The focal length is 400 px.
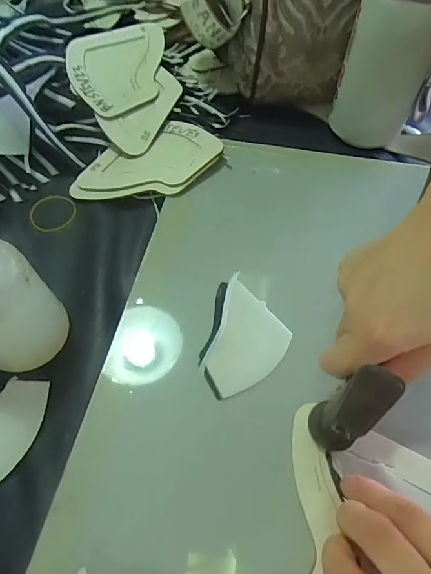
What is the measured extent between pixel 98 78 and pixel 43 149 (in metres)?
0.096

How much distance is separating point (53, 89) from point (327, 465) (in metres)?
0.440

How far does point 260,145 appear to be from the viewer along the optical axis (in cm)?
40.7

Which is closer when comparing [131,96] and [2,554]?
[2,554]

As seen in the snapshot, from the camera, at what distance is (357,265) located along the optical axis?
23.9 cm

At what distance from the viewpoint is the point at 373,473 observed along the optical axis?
0.244 metres

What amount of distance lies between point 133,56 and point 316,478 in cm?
45.0

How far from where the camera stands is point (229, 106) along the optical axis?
0.483m

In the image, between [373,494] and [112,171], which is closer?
[373,494]

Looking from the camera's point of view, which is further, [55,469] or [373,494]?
[55,469]

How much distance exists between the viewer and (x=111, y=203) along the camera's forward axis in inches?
15.28

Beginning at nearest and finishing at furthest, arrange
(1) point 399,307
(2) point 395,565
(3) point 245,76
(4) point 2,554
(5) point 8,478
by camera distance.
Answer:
(2) point 395,565, (1) point 399,307, (4) point 2,554, (5) point 8,478, (3) point 245,76

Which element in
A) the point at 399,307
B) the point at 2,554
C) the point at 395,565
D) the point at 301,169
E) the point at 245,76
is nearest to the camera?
the point at 395,565

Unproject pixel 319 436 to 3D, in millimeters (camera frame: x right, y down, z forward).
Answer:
(66, 95, 251)

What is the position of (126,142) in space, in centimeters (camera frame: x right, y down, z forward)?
(-9.1, -14.7, 40.3)

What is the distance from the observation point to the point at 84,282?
13.66 inches

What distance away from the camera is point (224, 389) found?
0.895 ft

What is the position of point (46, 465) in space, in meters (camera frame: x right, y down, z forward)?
(-0.113, 0.120, 0.265)

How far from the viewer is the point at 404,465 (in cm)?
24.5

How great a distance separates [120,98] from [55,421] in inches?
12.71

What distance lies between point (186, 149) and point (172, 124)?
0.044 meters

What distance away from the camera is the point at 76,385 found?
0.979ft

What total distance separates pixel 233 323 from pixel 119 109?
26.9 cm
